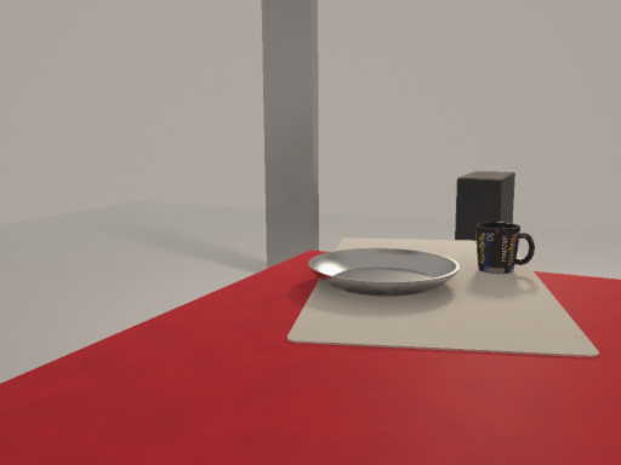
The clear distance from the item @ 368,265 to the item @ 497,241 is 7 cm.
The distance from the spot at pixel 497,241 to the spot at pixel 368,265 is 23 cm.
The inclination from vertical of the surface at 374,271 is 89°.
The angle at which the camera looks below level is 10°.
